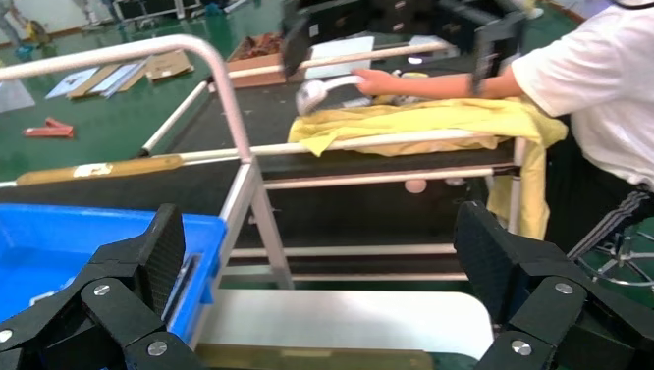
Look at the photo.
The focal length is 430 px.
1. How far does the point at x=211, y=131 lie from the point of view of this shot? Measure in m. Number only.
1.420
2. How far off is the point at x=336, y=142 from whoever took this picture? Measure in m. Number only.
1.111
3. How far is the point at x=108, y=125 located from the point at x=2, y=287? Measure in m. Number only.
3.448
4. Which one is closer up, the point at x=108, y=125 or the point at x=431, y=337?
point at x=431, y=337
